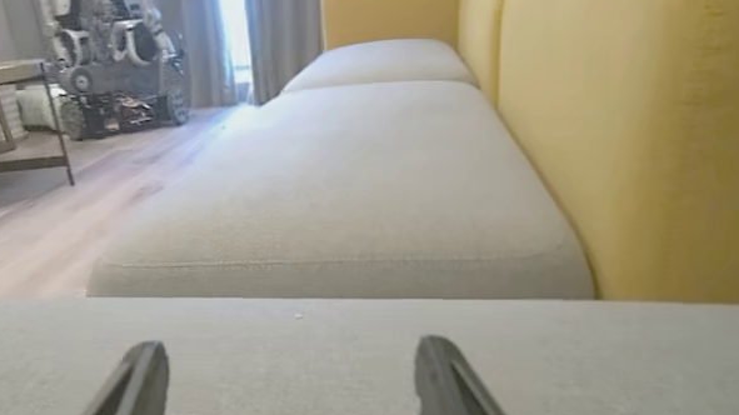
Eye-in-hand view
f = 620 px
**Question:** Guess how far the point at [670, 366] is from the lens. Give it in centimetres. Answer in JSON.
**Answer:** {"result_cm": 35.3}

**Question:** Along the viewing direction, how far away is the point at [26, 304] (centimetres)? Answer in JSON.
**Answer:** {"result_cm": 48.6}

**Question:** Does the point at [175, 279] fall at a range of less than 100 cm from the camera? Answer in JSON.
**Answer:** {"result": true}

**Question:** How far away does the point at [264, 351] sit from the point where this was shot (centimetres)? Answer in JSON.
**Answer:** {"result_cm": 37.7}

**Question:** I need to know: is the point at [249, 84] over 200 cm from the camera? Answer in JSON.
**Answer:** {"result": true}

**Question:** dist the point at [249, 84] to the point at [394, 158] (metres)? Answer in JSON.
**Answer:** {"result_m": 3.184}

